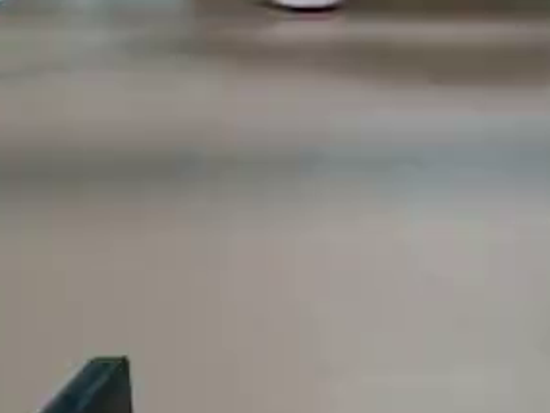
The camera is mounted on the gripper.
pixel (396, 263) depth estimate - 431 mm
depth of pixel (371, 205) - 499 mm
depth reading for pixel (99, 201) - 523 mm
pixel (446, 197) observed depth - 507 mm
depth to pixel (444, 132) - 619 mm
pixel (412, 203) camera range - 500 mm
pixel (444, 132) distance from pixel (371, 205) - 156 mm
pixel (408, 255) depth value - 439 mm
